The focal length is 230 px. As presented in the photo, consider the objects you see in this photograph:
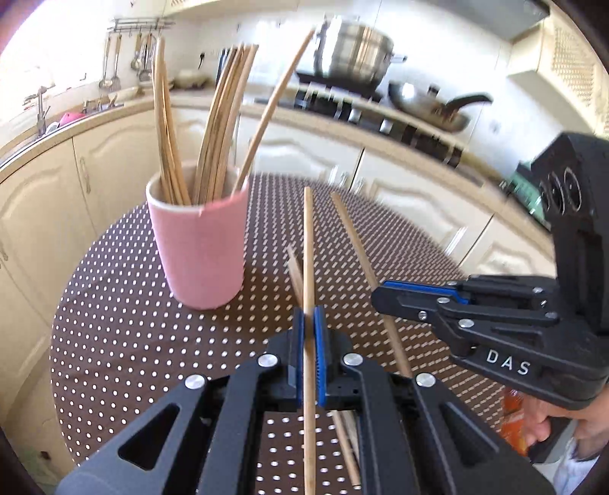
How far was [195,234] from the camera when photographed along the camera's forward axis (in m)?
0.150

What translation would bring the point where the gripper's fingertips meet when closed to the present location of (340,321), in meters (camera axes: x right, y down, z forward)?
(0.033, 0.030, 0.089)

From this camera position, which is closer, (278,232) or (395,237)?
(278,232)

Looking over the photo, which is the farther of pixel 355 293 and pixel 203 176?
pixel 355 293

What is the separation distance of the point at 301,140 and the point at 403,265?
0.476 m

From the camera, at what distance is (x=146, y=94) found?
2.512 ft

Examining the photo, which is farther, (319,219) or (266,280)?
(319,219)

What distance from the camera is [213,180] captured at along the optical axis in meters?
0.184

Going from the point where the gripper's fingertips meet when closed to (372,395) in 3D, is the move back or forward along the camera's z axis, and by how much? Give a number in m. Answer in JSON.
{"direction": "back", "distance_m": 0.070}

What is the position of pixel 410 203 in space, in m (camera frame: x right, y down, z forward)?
(0.288, -0.140, 0.588)

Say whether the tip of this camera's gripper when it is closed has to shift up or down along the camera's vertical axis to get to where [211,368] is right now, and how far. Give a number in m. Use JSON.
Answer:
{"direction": "down", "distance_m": 0.055}

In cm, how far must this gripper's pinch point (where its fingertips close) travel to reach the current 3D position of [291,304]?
9.4

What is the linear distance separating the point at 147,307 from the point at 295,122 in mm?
588

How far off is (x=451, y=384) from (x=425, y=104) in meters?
0.706

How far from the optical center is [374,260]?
0.300 meters

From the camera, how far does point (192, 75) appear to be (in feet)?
3.077

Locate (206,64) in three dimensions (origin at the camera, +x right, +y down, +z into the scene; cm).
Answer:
(-63.7, -121.3, 102.2)

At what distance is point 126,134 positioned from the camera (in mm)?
572

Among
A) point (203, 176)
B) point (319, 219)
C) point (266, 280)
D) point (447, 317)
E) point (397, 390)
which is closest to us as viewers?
point (397, 390)

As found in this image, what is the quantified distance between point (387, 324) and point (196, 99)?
883 millimetres

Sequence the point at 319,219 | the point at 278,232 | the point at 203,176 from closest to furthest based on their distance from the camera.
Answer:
the point at 203,176 < the point at 278,232 < the point at 319,219

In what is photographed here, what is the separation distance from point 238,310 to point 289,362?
0.446 feet

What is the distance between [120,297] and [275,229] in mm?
205

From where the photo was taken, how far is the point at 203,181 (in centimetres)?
18.1

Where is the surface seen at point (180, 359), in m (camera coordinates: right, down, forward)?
(-0.101, 0.084, 0.156)

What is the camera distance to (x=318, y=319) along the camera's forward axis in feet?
0.362

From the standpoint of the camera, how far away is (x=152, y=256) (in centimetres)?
22.2
